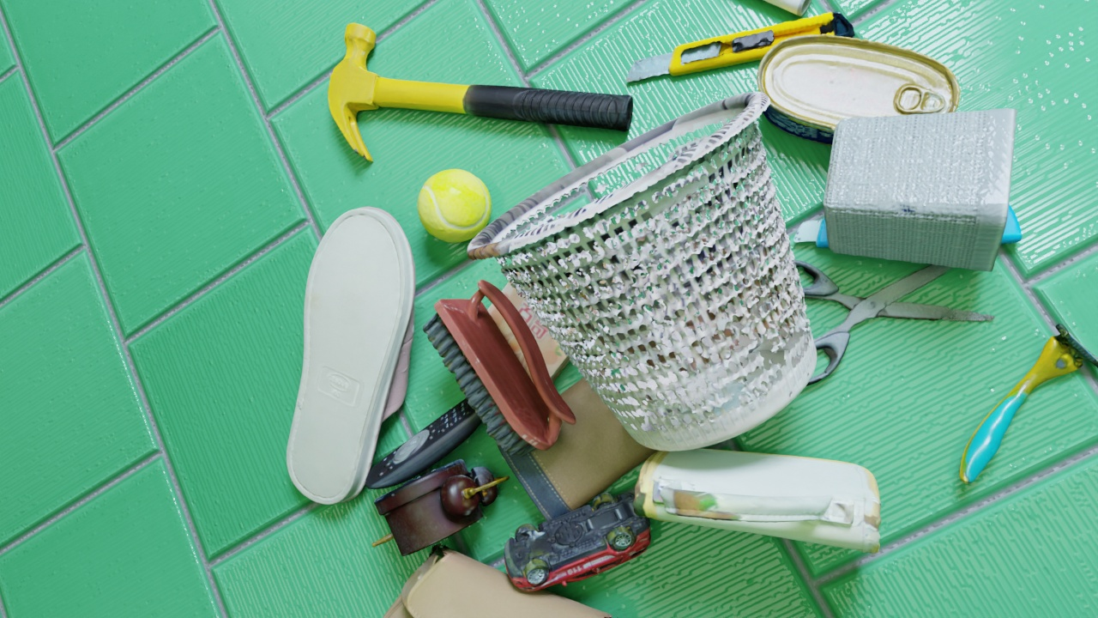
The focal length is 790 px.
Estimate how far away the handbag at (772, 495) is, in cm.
54.6
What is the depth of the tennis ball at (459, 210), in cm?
70.0
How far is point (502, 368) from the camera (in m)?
0.608
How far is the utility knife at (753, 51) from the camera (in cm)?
67.0
